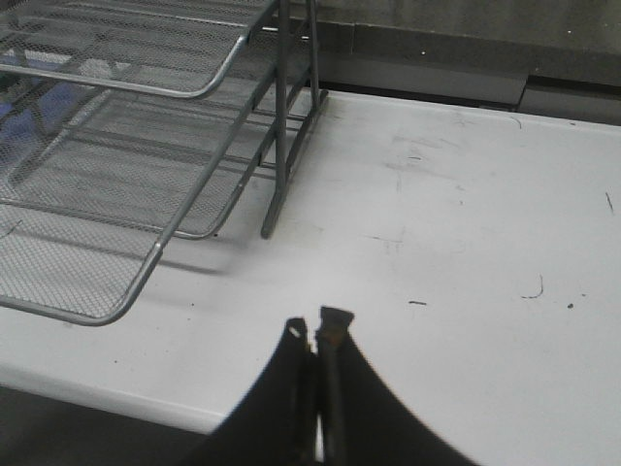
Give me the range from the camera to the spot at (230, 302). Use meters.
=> 0.407 meters.
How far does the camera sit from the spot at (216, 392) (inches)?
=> 13.7 inches.
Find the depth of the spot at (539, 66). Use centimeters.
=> 57.8 centimeters.
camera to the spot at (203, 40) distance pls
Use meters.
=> 0.404 meters.
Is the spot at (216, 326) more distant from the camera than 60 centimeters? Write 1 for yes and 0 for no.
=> 0
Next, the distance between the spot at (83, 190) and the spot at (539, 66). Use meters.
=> 0.539 meters.
